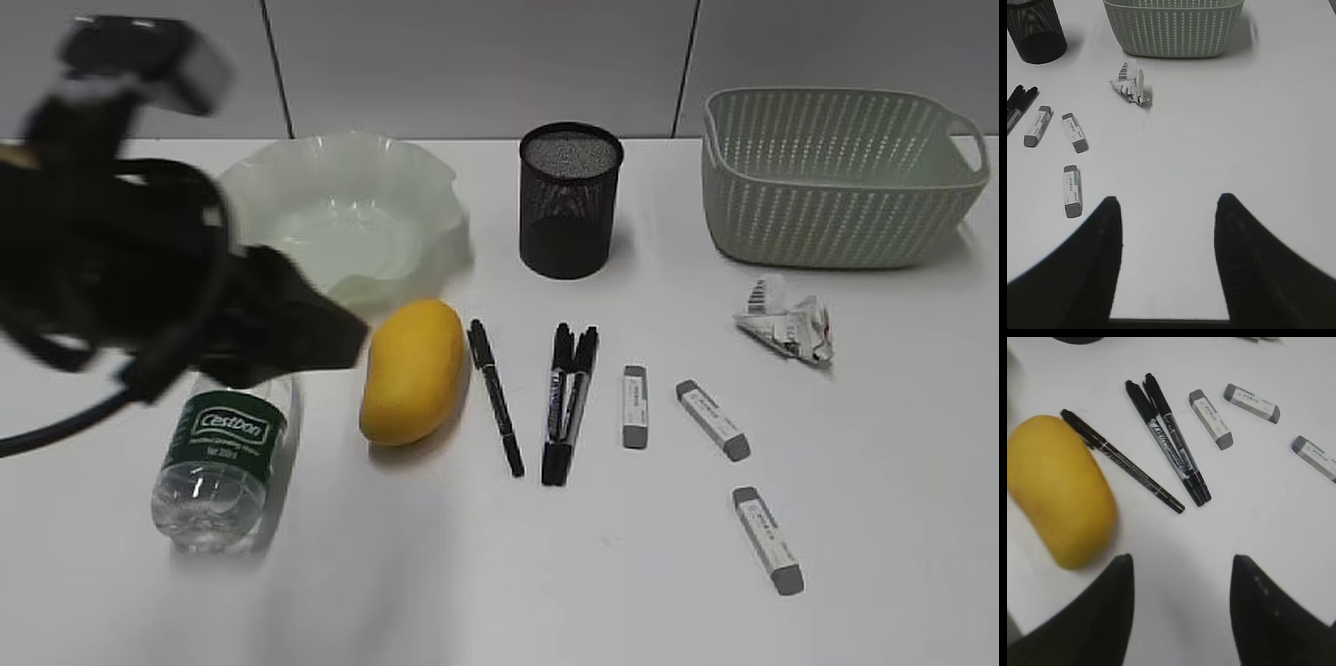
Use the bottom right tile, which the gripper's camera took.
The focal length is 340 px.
I'd like to know the width of the mango near 1058,498.
a: 6.2 cm
b: 14.4 cm
c: 9.5 cm
d: 4.1 cm
-> a
length the mango near 1058,498 please
a: 11.0 cm
b: 6.9 cm
-> a
depth of the mango near 1058,498
a: 13.2 cm
b: 22.6 cm
-> b
